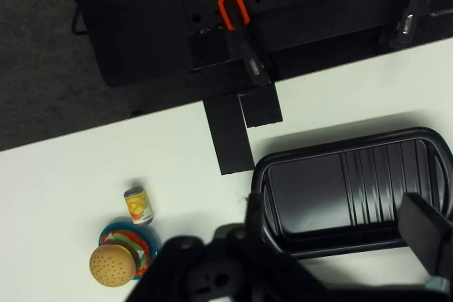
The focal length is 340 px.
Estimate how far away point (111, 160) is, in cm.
50.5
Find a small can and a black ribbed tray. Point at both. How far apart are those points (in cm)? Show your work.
Small can: pixel (139, 206), depth ≈ 49.5 cm
Black ribbed tray: pixel (312, 193), depth ≈ 47.2 cm
Gap across the image ≈ 25.2 cm
Depth gap = 49.5 - 47.2 = 2.3 cm
Distance = √(gap across the image² + depth gap²) = √(25.2² + 2.3²) = 25.3 cm
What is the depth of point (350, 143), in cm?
42.0
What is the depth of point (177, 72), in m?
0.445
